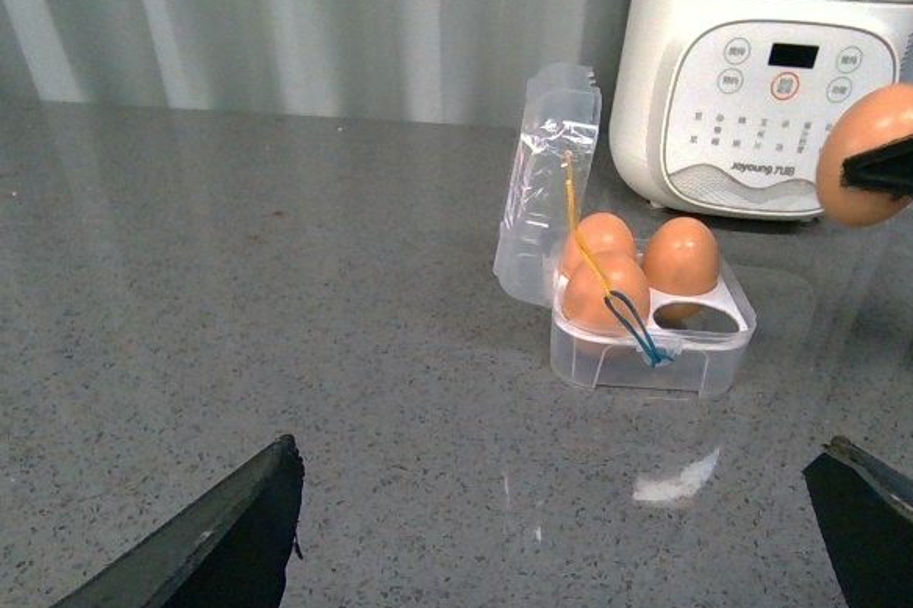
end effector aim correction toward the white kitchen machine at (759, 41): right: 0.167 metres / up: 0.028 metres
the white kitchen machine forward distance from tips along the tool axis: 0.380 metres
